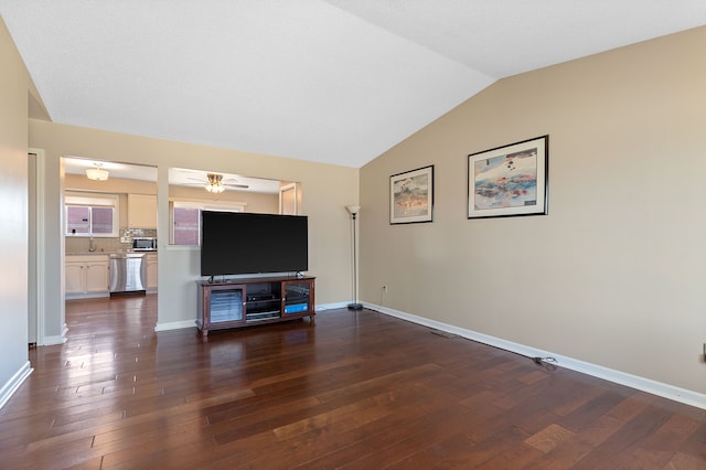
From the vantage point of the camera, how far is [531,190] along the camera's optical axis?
324 centimetres

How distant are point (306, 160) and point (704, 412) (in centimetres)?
487

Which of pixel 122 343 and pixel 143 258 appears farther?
pixel 143 258

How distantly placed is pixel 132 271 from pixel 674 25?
830cm

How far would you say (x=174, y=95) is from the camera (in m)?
3.28

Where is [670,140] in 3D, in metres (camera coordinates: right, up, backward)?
(2.35, 0.70, -2.43)

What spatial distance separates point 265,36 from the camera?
2689mm

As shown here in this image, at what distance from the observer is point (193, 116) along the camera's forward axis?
12.0 ft

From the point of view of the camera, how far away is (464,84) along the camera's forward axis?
359 centimetres

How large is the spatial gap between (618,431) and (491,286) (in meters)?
1.76

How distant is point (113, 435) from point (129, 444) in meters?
0.17

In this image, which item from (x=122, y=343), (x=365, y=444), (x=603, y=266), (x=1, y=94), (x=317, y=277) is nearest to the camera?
(x=365, y=444)

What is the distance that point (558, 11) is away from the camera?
2279 millimetres

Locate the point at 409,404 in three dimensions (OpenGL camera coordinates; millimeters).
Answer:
(394, -1174, -2273)

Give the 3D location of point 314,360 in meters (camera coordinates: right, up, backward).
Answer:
(-0.36, -1.19, -3.11)

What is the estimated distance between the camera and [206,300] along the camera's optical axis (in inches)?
155

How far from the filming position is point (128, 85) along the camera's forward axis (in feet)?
10.1

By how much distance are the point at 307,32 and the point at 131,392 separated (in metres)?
3.10

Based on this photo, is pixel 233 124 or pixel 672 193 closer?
pixel 672 193

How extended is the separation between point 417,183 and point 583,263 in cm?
222

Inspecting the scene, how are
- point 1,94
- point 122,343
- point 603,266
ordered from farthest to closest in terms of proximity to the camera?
point 122,343 → point 603,266 → point 1,94

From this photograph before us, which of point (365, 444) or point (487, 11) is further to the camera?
point (487, 11)

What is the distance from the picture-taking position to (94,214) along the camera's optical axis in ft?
22.7
